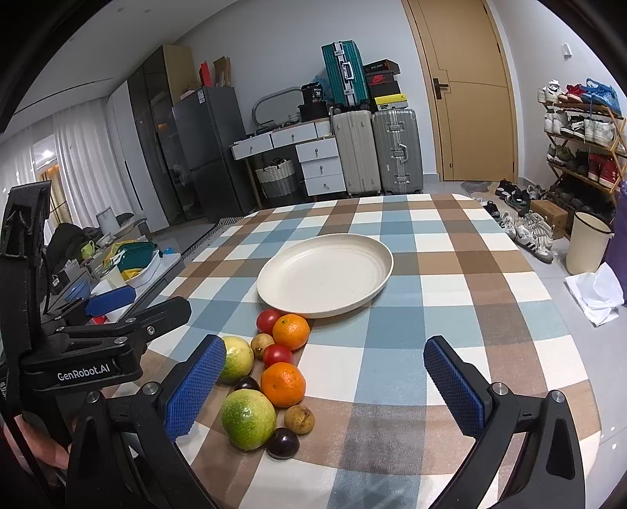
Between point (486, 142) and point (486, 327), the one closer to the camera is point (486, 327).
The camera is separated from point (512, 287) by 28 cm.
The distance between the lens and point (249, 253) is 55 cm.
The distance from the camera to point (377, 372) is 24 cm.
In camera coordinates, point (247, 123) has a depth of 242 cm.
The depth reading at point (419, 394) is 20 cm.
